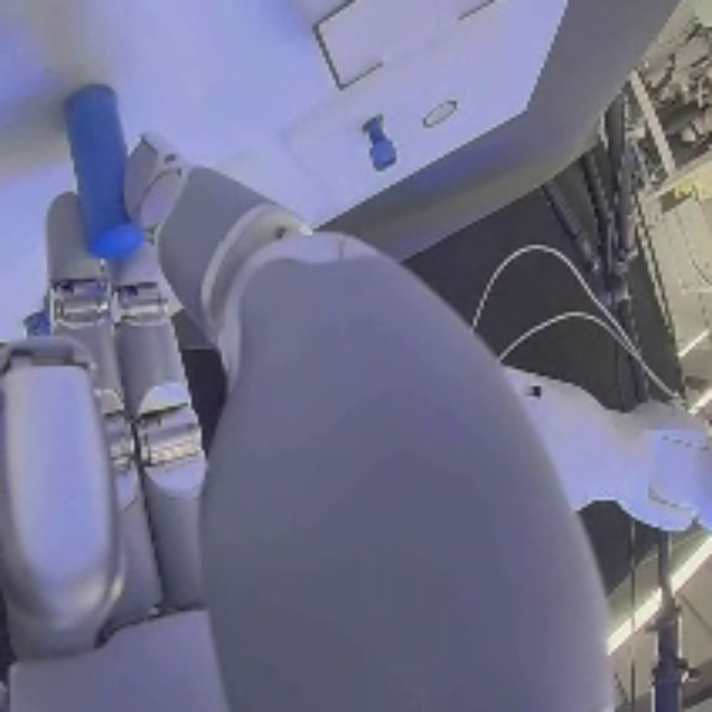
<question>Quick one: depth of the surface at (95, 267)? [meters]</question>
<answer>Around 0.111 m</answer>
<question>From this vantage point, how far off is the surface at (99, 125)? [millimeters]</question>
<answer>Around 104 mm</answer>
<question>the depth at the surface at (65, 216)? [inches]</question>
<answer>Around 4.4 in</answer>
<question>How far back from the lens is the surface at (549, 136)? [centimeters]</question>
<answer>Around 45.0 cm</answer>
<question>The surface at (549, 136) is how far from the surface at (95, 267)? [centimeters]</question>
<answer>Around 47.2 cm</answer>
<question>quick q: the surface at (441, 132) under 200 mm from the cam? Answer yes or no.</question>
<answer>No</answer>
